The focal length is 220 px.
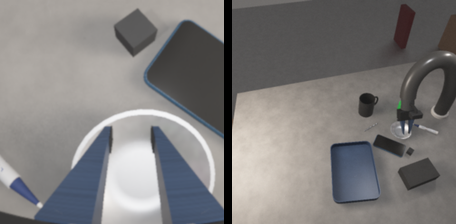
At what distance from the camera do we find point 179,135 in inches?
6.62

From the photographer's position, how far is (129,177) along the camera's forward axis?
0.18 metres

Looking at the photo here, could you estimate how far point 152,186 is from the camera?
0.18 m

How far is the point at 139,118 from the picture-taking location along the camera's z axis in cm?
16.6

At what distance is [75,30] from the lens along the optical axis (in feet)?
0.64
